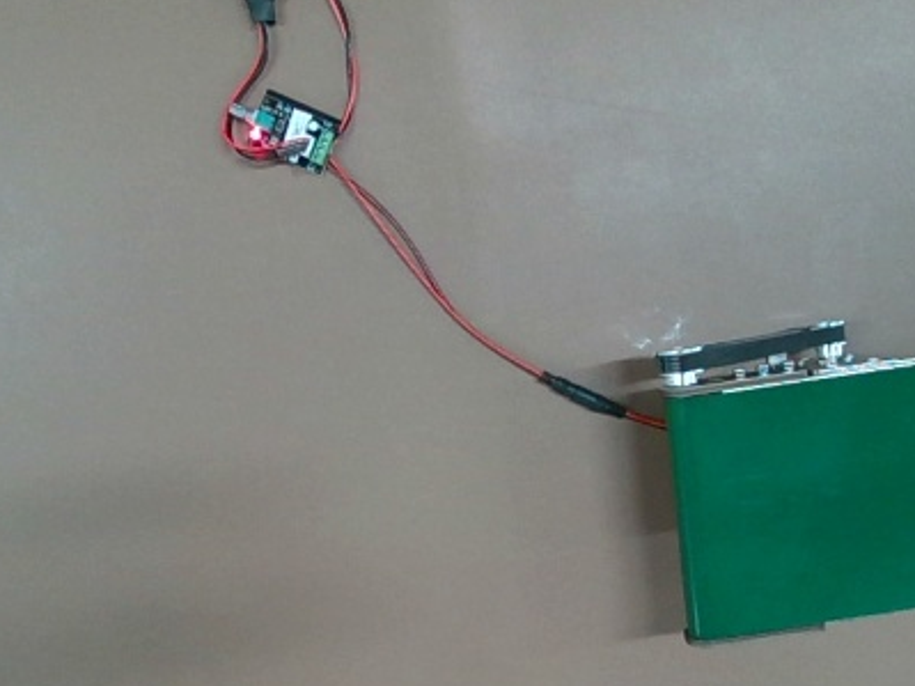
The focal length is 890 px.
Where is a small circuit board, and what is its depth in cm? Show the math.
Pixel: (290, 125)
Endpoints: (255, 115), (331, 149)
Apparent size = √((331 − 255)² + (149 − 115)²) = 83 px
True size ≈ 5.0 cm
Depth = focal length × true size / apparent size = 890 × 5.0 / 83 = 53.6 cm
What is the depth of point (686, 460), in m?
0.517
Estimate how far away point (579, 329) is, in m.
0.571
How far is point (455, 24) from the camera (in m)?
0.540
